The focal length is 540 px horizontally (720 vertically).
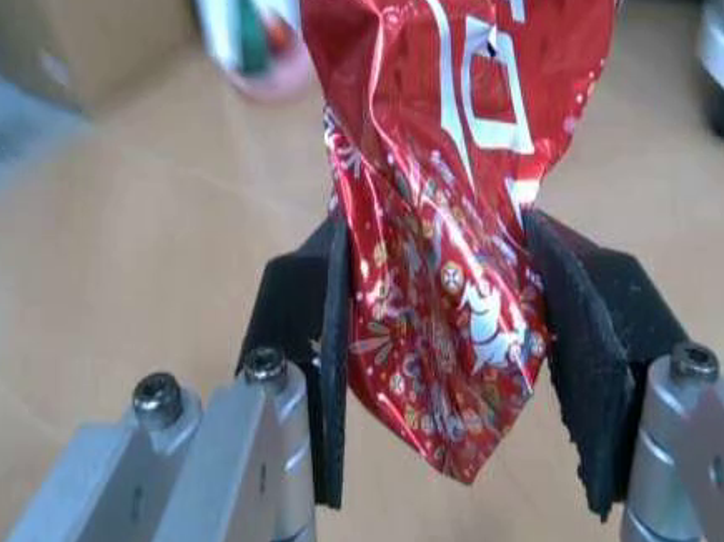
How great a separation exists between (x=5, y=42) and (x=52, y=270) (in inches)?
24.87

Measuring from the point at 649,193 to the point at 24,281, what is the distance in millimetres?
966

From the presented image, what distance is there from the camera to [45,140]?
1185 mm

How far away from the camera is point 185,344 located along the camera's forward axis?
28.27 inches

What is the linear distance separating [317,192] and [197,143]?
321 mm

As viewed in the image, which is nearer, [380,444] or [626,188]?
[380,444]

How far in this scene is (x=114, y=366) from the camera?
714mm

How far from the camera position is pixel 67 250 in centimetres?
90.4

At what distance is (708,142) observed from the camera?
802mm

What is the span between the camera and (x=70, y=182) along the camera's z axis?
1.051 metres

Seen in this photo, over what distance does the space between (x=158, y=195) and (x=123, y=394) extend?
36.7 centimetres

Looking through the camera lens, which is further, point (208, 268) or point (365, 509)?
point (208, 268)

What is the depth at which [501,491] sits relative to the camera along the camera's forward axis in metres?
0.518

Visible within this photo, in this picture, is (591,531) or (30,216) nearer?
(591,531)

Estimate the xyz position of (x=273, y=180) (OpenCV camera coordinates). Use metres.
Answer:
(-0.152, -0.120, 0.939)

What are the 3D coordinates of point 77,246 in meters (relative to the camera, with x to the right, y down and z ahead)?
(-0.471, -0.031, 0.903)

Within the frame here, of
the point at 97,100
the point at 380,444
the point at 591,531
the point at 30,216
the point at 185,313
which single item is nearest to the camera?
the point at 591,531

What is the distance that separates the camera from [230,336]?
2.331ft

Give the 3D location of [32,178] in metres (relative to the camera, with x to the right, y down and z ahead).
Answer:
(-0.656, -0.139, 1.083)

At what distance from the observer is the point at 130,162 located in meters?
1.064

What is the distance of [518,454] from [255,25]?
2.869ft

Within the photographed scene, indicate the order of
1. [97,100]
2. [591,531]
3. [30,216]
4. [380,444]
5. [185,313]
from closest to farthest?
[591,531], [380,444], [185,313], [30,216], [97,100]

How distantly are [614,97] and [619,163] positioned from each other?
0.169 meters
